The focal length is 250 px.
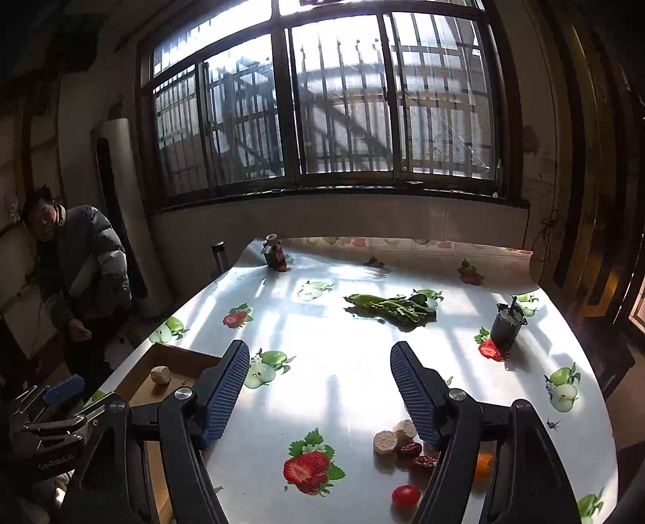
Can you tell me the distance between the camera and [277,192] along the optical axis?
135.4 centimetres

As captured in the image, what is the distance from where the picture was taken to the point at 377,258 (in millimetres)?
677

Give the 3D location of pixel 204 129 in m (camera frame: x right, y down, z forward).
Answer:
(-0.799, -1.035, 1.365)

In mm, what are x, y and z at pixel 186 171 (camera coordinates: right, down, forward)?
(-1070, -865, 1654)

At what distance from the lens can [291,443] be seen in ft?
0.89

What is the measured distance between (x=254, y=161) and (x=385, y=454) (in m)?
1.64

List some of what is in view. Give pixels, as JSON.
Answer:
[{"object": "cherry tomato", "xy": [405, 495]}]

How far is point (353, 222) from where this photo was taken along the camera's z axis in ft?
4.25

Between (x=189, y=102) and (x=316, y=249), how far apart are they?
163.2 cm

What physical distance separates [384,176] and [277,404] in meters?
1.27

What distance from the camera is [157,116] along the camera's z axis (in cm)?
140.0

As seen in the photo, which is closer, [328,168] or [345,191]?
[345,191]

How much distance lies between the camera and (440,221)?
1.14 meters

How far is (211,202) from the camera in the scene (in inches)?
59.51

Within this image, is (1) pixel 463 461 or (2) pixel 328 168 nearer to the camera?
(1) pixel 463 461

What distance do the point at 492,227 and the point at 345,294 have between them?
3.385 feet

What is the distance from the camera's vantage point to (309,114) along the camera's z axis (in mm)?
1214

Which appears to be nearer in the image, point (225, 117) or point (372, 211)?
point (372, 211)
